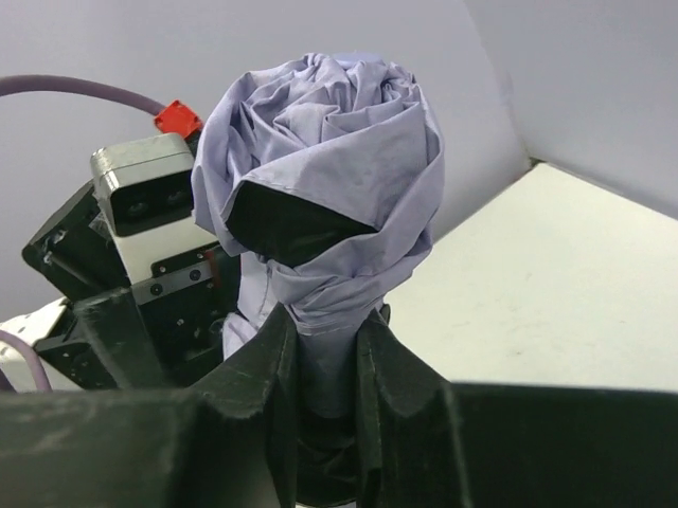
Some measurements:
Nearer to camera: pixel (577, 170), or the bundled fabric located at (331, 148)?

the bundled fabric located at (331, 148)

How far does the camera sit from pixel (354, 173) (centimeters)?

10.1 centimetres

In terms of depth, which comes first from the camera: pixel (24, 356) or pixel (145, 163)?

pixel (145, 163)

